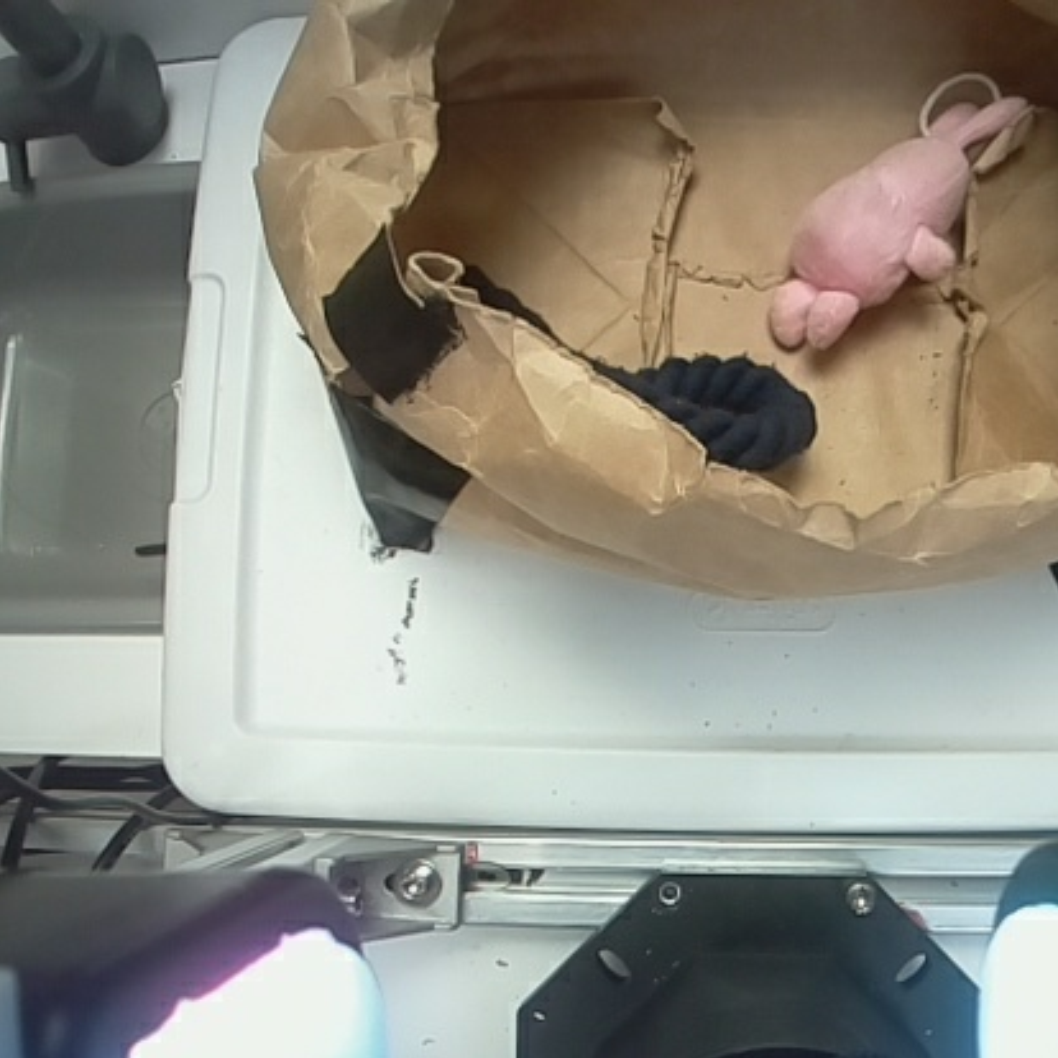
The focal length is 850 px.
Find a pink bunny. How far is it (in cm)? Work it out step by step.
Position in the image: (885, 221)
Edges: (864, 167), (938, 280)
Span in the image = √((938 - 864)² + (280 - 167)²) = 135 px
Real span ≈ 4.3 cm
Distance = focal length · real span / span in the image = 850 · 4.3 / 135 = 27.1 cm
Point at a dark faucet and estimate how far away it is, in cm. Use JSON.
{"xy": [54, 90], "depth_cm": 27.9}
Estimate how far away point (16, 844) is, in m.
0.306
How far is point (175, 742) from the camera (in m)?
0.291
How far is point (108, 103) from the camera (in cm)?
29.2
